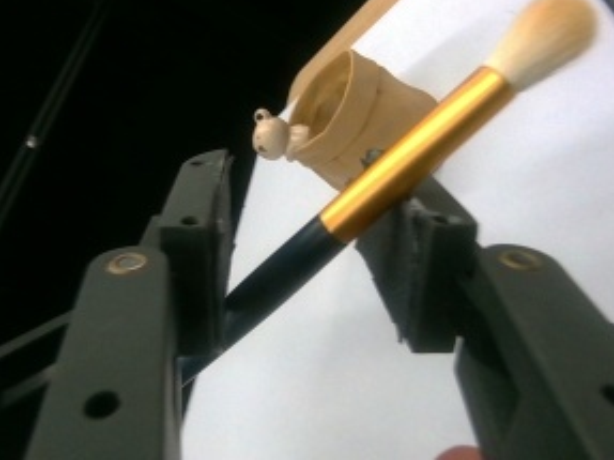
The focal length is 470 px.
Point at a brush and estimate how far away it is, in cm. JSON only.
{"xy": [546, 37], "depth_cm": 8.0}
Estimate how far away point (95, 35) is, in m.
1.245
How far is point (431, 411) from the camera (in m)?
0.220
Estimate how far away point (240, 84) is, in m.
1.423
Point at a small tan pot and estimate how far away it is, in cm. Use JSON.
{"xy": [358, 108], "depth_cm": 26.0}
